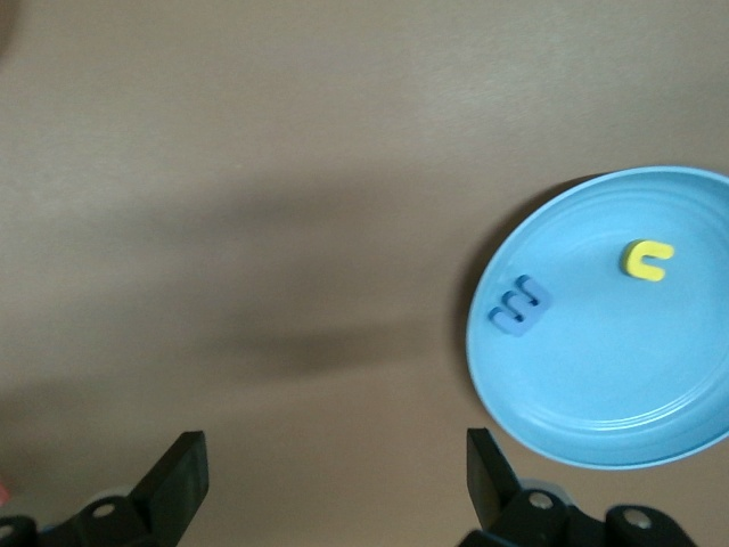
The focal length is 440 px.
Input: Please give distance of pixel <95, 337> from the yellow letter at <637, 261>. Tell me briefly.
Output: Somewhere around 36.6 cm.
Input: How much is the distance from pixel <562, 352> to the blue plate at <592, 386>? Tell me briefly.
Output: Roughly 3.4 cm in a straight line.
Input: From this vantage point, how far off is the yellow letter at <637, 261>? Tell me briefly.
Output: Close to 26.7 cm.
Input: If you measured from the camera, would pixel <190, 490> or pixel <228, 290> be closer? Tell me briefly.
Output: It's pixel <190, 490>.
